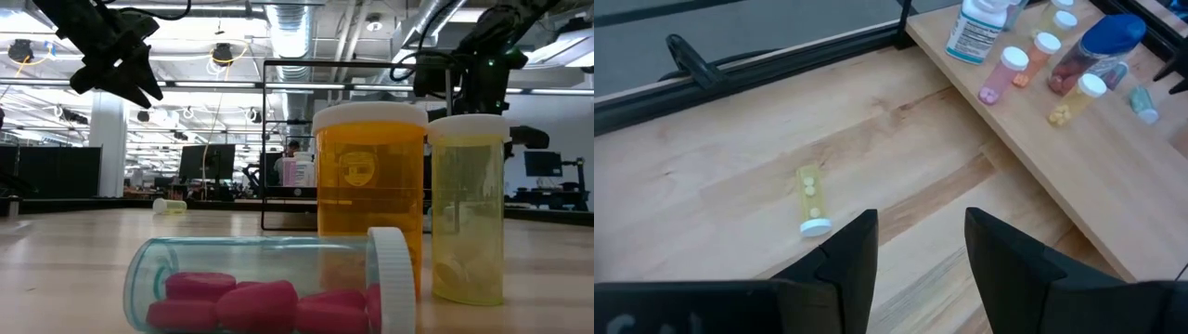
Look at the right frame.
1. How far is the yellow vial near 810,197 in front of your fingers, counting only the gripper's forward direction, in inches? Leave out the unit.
6.6
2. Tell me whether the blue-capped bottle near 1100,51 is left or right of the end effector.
right
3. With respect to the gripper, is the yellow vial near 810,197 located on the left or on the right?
left
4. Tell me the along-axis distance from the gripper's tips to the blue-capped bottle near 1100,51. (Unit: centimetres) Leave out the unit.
23.9
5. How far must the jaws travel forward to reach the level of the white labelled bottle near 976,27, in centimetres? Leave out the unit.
26.1
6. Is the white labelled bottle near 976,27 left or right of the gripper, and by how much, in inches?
right 3.1
